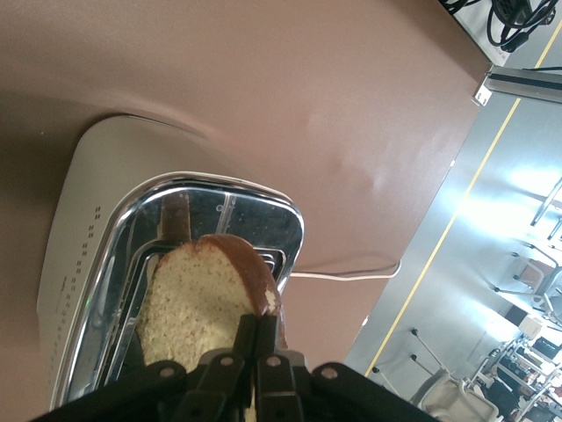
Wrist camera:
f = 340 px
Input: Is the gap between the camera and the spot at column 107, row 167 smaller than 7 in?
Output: No.
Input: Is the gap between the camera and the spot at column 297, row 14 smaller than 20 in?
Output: Yes.
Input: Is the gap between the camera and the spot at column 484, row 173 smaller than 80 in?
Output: No.
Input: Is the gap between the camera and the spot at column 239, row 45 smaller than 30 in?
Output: Yes.
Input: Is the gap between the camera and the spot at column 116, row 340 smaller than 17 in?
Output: Yes.
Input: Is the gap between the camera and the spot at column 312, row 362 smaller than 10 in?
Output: No.
